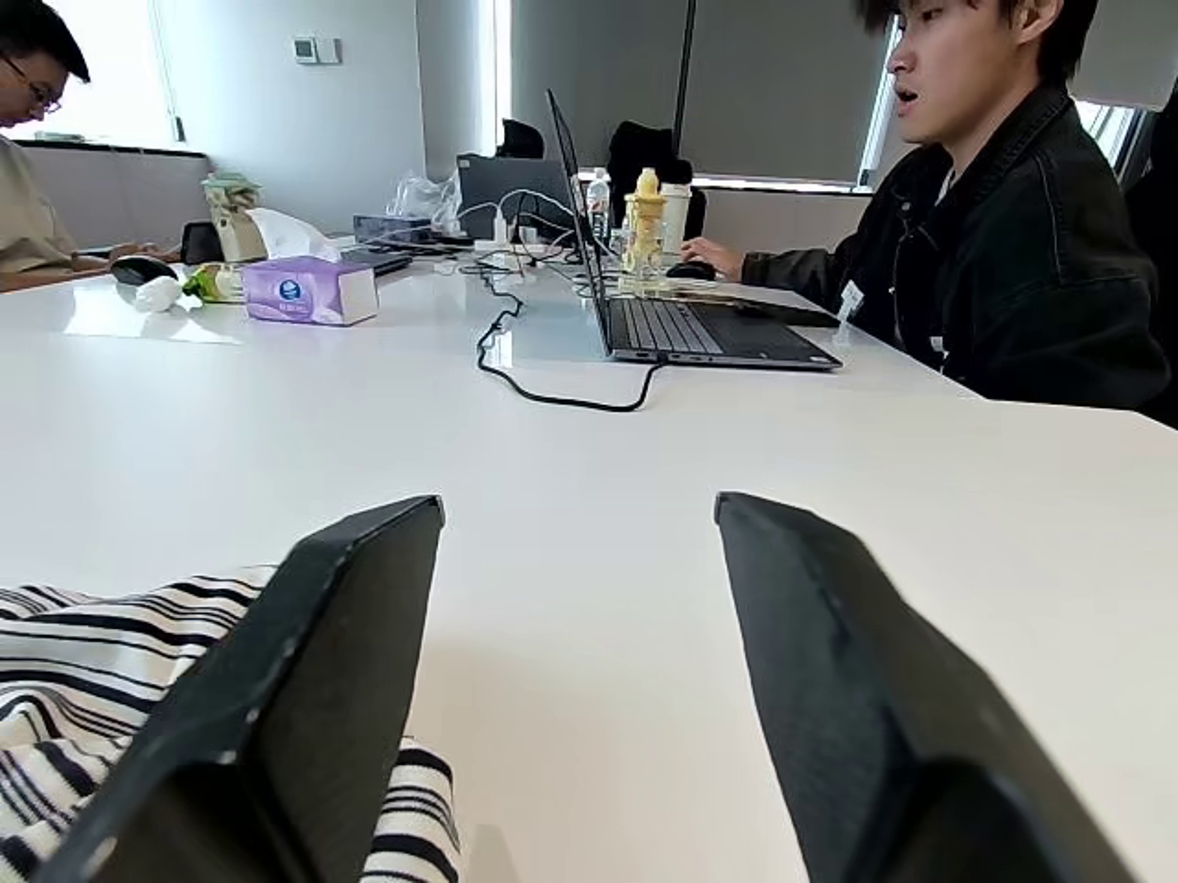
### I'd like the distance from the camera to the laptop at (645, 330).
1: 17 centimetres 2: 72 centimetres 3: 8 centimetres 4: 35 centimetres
2

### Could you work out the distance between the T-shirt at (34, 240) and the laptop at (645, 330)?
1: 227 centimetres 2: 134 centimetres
2

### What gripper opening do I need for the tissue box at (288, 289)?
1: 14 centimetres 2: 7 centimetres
2

